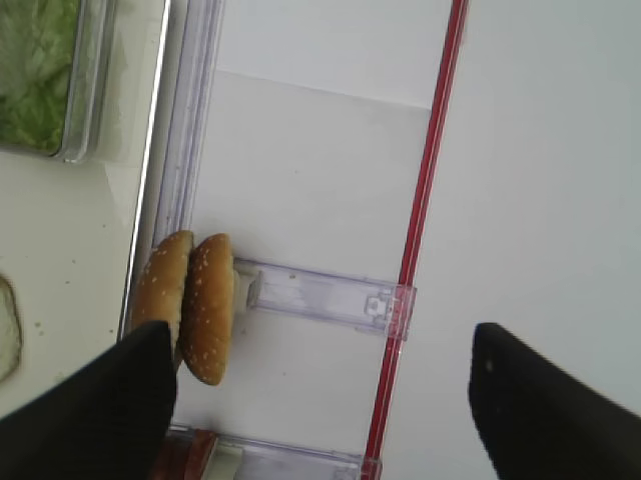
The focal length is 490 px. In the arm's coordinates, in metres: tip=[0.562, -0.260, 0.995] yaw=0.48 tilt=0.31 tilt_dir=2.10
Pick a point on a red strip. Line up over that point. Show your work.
Red strip: pixel (414, 233)
Going straight down, the gripper lands at: (324, 248)
Gap right in the picture ≈ 0.063 m
Gap up in the picture ≈ 0.011 m
Picture right, in the arm's axes = (cos(yaw), sin(yaw)) = (cos(0.48), sin(0.48)) = (0.887, 0.462)
Picture up, in the arm's axes = (-sin(yaw), cos(yaw)) = (-0.462, 0.887)
Move = gap right × picture right + gap up × picture up = 0.063 × (0.887, 0.462) + 0.011 × (-0.462, 0.887) = (0.051, 0.039) m
Target = tip + move = (0.562, -0.260) + (0.051, 0.039) = (0.613, -0.221) m
Length of the move = √(0.051² + 0.039²) = 0.064 m
Lined up before moving (within 0.02 m)? 0.064 ≥ 0.02, so no
